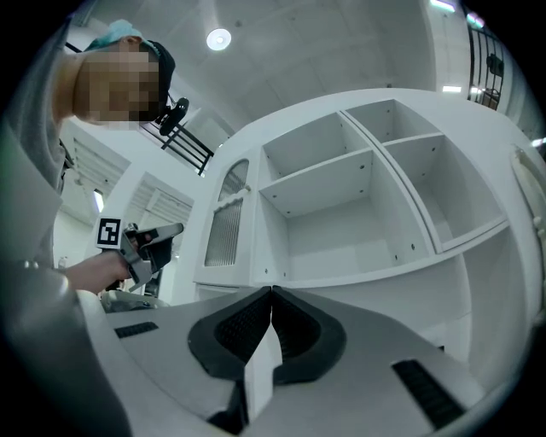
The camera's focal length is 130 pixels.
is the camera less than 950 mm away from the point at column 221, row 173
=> yes
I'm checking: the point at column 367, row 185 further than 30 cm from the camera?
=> yes
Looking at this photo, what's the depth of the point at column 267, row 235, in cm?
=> 42.8
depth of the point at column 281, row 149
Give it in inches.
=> 24.3
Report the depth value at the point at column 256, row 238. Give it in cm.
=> 37.0
